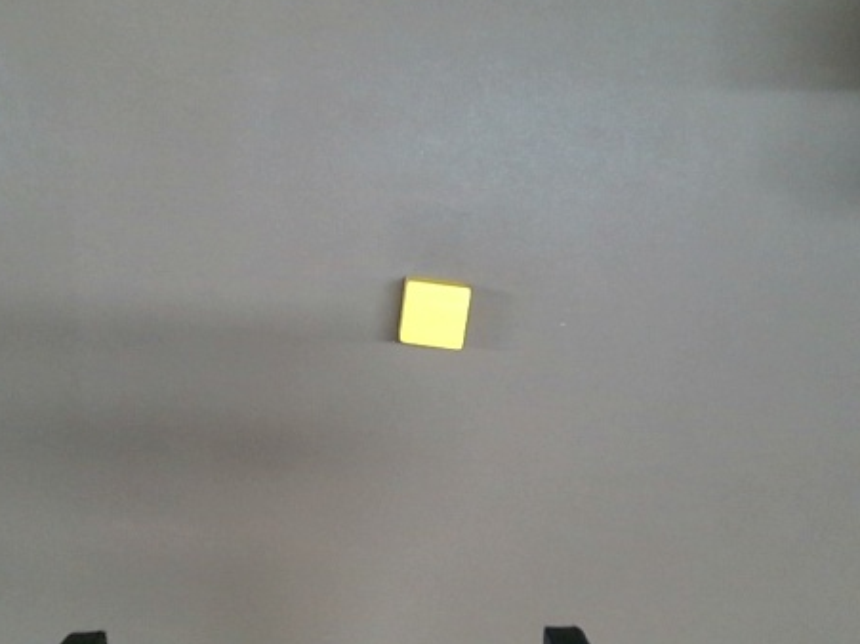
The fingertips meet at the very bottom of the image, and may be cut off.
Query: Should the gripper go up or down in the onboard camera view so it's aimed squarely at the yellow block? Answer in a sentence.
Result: In my own camera frame, to point at the yellow block I have to go up.
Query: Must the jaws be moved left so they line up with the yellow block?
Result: Nope.
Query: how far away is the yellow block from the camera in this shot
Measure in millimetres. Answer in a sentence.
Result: The distance from the camera to the yellow block is 570 mm.
